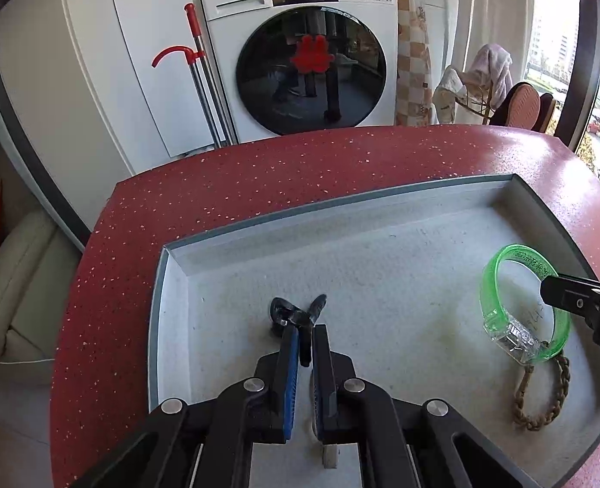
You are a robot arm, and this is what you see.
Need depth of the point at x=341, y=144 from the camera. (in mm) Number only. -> 281
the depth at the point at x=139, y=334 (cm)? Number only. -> 16.2
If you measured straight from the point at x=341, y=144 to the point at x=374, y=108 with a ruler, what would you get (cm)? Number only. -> 73.1
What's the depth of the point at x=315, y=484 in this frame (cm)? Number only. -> 9.0
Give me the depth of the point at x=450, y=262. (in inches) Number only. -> 6.4
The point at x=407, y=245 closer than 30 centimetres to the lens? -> yes
